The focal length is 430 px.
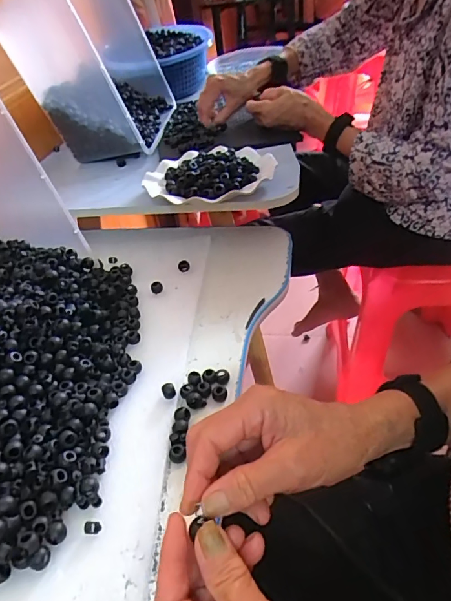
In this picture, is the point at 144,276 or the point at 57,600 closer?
the point at 57,600

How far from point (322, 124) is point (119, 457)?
590mm

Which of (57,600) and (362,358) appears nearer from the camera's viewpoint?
(57,600)

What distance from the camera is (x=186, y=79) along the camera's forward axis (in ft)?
3.126

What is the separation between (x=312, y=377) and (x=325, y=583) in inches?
34.63

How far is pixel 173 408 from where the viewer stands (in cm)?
41.2

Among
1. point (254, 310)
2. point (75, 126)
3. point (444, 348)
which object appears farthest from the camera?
point (444, 348)

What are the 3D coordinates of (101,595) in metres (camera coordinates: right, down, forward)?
(-0.088, 0.208, 0.301)

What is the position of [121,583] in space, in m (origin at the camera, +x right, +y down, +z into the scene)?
(-0.075, 0.203, 0.306)

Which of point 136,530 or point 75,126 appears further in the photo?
point 75,126

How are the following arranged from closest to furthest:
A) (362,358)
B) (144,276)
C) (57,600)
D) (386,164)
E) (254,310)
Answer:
(57,600) → (254,310) → (144,276) → (386,164) → (362,358)

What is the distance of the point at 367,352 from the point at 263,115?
51.6cm

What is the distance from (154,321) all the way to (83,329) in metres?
0.084

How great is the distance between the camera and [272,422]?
269mm

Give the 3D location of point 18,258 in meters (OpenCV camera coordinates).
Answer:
(-0.267, -0.054, 0.548)

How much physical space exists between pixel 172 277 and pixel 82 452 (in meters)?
0.254

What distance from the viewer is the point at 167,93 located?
2.972 ft

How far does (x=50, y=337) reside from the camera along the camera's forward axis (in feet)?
1.458

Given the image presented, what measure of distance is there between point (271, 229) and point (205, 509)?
0.463 metres

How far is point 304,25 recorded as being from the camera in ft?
6.163

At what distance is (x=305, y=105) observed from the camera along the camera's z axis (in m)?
0.692

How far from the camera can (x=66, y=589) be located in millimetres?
304

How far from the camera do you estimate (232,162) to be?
598mm
